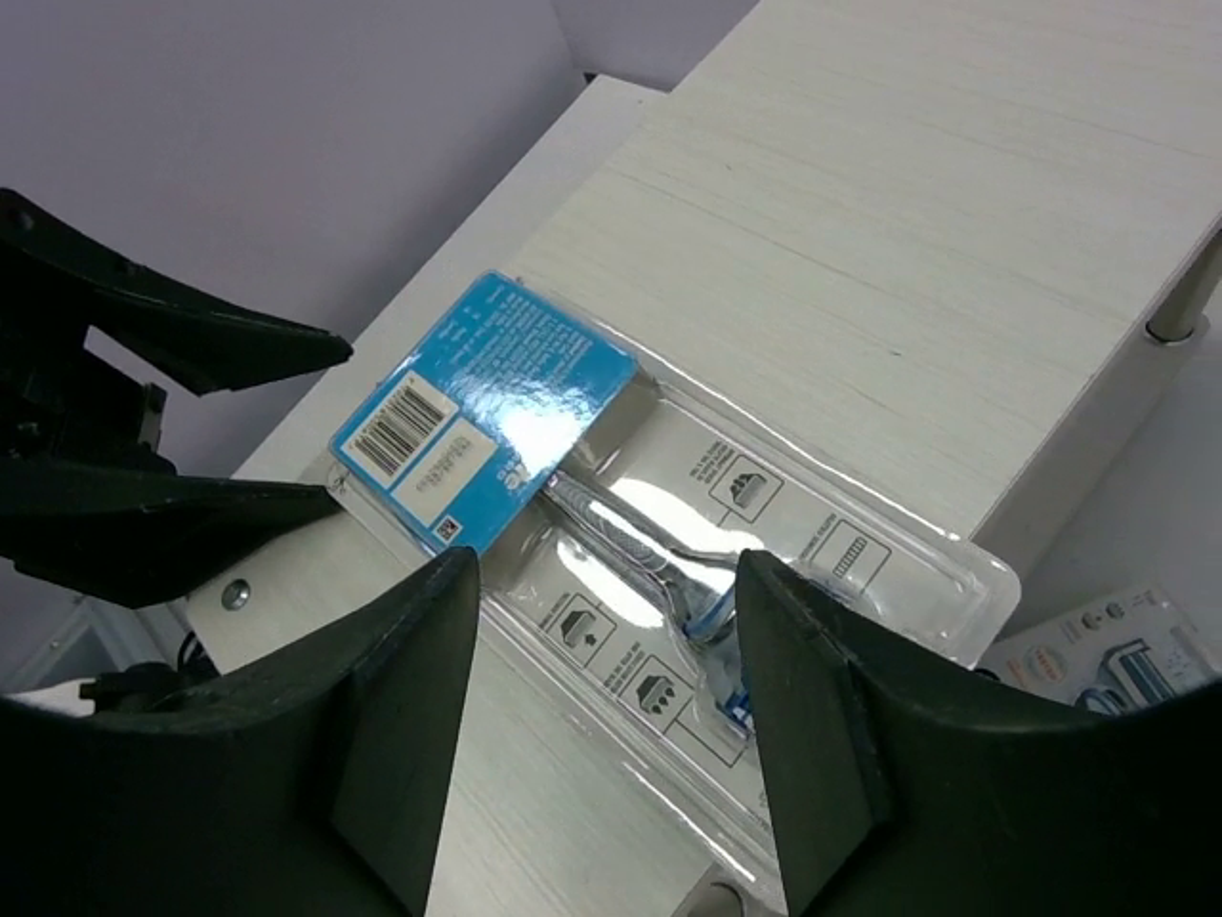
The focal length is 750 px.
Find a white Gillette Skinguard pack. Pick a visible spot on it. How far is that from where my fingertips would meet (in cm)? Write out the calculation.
Where the fingertips would meet: pixel (592, 550), depth ~ 14.9 cm
White Gillette Skinguard pack: pixel (527, 438), depth ~ 22.7 cm
Ahead = object depth - fingertip depth = 22.7 - 14.9 = 7.8 cm
Right of the fingertips ~ -2.1 cm
Down from the fingertips ~ -2.4 cm
Total distance = sqrt(ahead**2 + right**2 + down**2) = sqrt(7.8**2 + (-2.1)**2 + (-2.4)**2) = 8.4 cm
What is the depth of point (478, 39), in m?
0.799
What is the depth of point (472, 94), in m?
0.829
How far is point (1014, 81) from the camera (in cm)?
25.7
